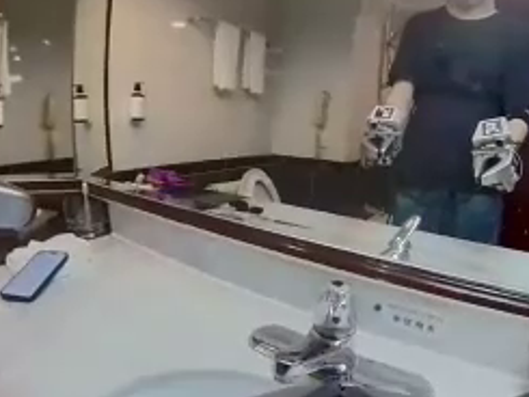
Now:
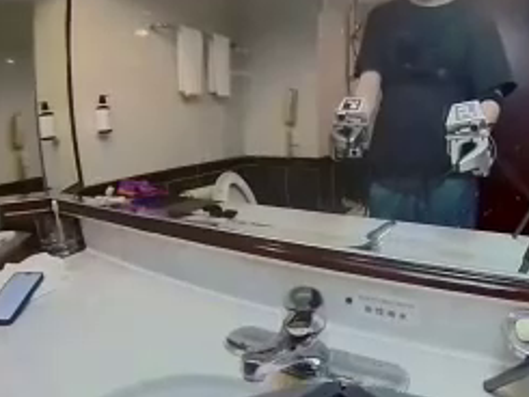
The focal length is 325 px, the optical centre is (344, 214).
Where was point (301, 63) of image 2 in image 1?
[335, 67]
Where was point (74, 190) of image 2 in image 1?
[103, 174]
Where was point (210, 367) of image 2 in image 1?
[231, 364]
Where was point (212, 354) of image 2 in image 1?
[235, 351]
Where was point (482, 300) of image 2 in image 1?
[511, 318]
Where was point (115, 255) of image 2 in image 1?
[141, 242]
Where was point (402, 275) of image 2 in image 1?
[430, 286]
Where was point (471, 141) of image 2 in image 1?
[495, 156]
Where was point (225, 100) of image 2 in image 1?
[258, 97]
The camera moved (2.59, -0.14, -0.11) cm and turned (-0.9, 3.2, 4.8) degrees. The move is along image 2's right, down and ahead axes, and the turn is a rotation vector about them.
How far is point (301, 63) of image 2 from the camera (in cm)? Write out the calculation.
Same point in image 1: (335, 67)
Lens distortion: too large to triangulate
Depth ≈ 192.2 cm
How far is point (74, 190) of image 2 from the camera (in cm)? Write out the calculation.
Same point in image 1: (103, 174)
Lens distortion: too large to triangulate
Depth ≈ 115.2 cm
